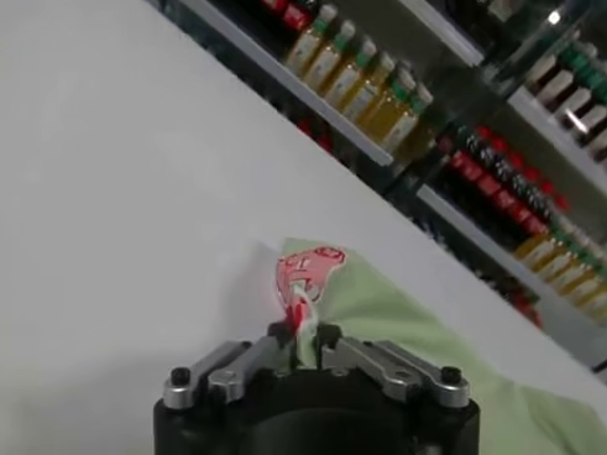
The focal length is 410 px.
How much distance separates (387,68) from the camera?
116.6 centimetres

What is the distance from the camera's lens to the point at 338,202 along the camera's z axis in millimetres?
431

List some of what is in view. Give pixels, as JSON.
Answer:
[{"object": "cloth", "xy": [401, 334]}]

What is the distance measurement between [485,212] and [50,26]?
50.77 inches

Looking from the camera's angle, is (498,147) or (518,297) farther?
(518,297)

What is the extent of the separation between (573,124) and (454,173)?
1.145ft

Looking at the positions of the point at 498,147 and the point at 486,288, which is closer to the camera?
the point at 486,288

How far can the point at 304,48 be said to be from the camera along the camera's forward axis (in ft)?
3.738

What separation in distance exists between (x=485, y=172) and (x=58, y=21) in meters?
1.216

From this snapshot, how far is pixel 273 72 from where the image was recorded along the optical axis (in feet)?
3.766

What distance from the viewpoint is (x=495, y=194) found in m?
1.296

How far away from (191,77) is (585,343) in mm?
1673

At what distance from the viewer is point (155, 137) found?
0.948ft

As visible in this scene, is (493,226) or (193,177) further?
(493,226)

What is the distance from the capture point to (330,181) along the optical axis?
0.461 metres

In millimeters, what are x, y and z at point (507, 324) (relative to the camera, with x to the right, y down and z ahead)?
(254, 122, 524)

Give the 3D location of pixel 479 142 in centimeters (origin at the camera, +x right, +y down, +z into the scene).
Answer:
(51.6, -25.0, 124.1)

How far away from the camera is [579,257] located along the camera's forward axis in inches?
53.76
